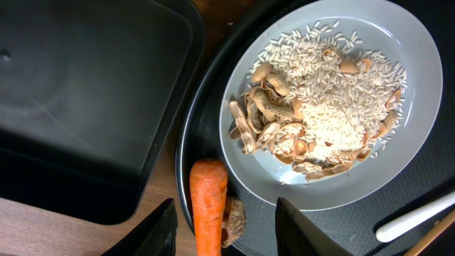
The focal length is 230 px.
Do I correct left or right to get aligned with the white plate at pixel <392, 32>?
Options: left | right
right
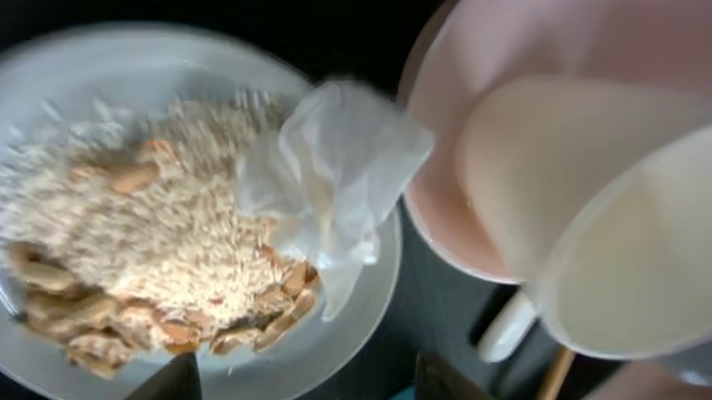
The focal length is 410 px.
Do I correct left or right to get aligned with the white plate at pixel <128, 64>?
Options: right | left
left
